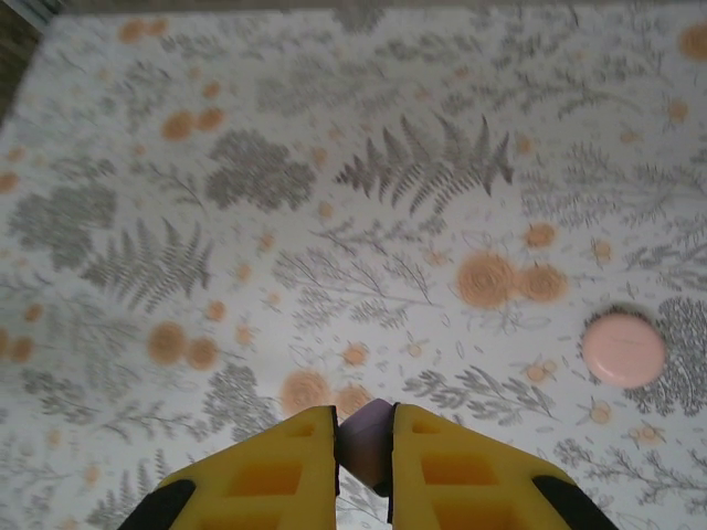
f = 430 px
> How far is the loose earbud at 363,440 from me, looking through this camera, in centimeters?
The camera is 9.1 cm from the loose earbud at 363,440.
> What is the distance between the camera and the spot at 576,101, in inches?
Depth: 14.3 in.
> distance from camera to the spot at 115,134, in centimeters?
Approximately 49.8 cm.
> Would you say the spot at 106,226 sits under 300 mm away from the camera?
no
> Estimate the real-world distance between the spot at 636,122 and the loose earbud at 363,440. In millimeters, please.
They're about 372 mm apart.
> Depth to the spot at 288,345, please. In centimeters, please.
It's 36.9 cm away.
